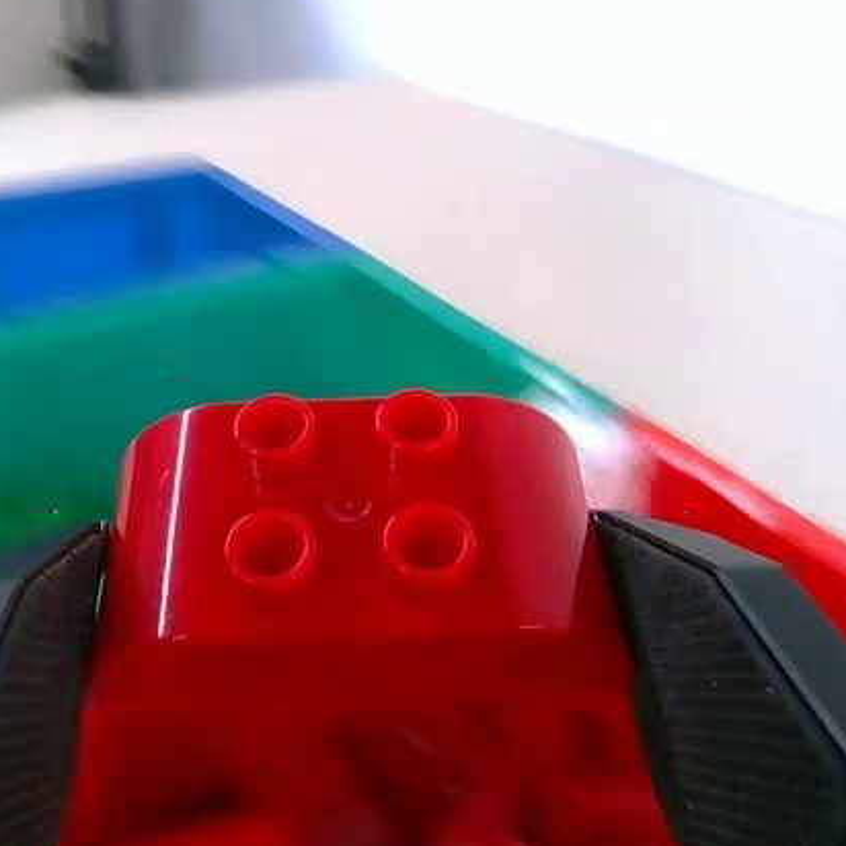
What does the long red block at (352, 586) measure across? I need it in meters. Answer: 0.035
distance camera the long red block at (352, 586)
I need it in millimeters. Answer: 85
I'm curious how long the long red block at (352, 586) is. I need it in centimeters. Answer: 5.5
